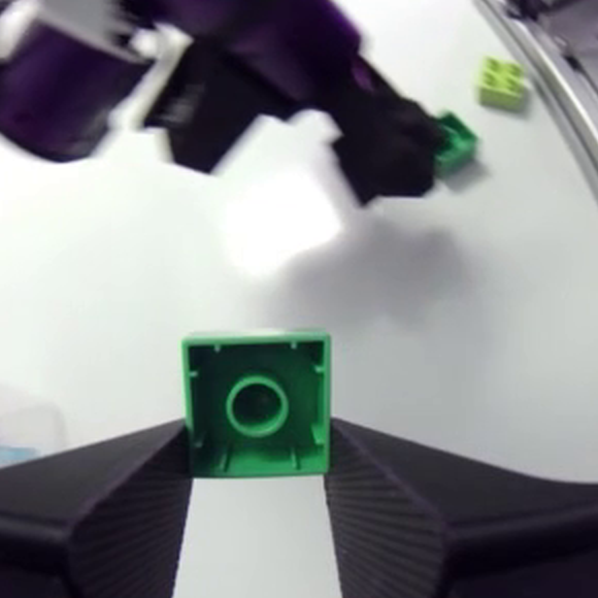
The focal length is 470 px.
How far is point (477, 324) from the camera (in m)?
0.243
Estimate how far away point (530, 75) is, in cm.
26.7
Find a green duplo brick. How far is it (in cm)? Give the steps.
Pixel: (258, 401)
Edge pixels: (256, 337), (256, 477)
Size in the image = 477 - 337 = 140 px
True size ~ 3.4 cm
Depth = focal length * true size / size in the image = 470 * 3.4 / 140 = 11.4 cm
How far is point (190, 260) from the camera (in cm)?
32.0
